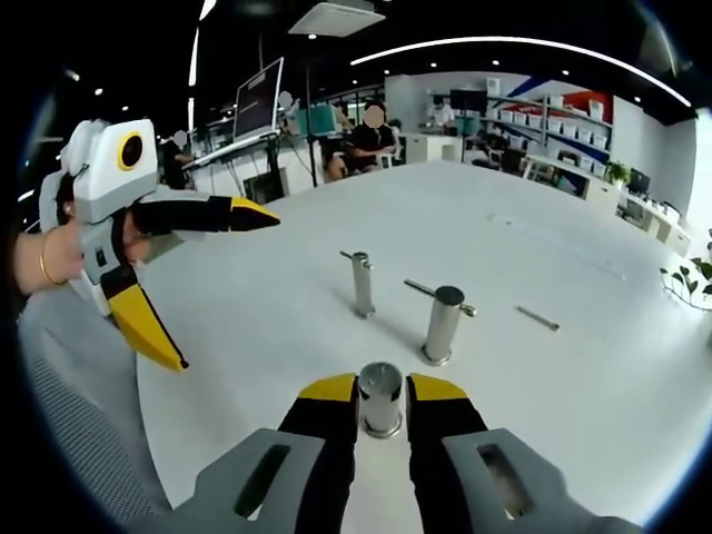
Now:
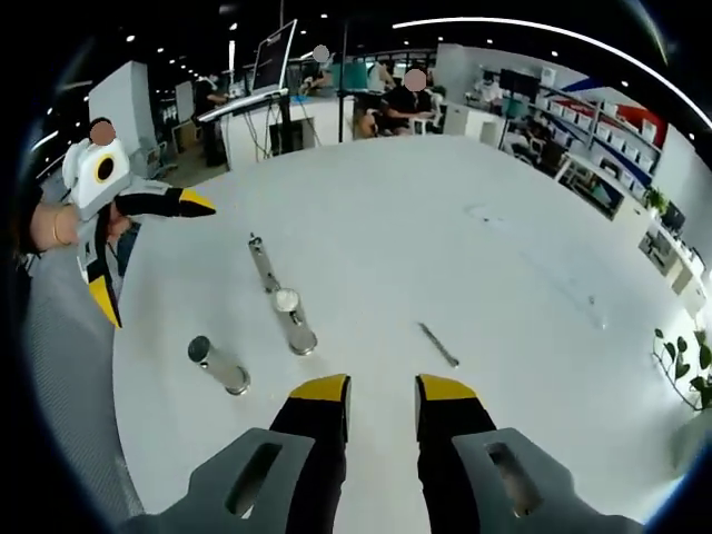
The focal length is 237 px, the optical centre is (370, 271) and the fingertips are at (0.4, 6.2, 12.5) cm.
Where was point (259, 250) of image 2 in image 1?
[365, 265]
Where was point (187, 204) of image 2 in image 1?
[241, 212]
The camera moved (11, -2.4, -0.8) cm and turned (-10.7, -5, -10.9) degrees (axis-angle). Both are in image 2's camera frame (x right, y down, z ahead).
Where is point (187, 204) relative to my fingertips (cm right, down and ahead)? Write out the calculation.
In image 1: (241, 212)
Lens distortion: too large to triangulate
Depth ≈ 17.1 cm
Right of the camera ≈ -17.8 cm
Down from the camera ≈ -6.5 cm
From the fingertips = (right, down, depth) − fingertips = (-17.8, -6.5, 17.1) − (0.4, 6.2, 12.5) = (-18.2, -12.7, 4.6) cm
Is that point where the fingertips would close? no
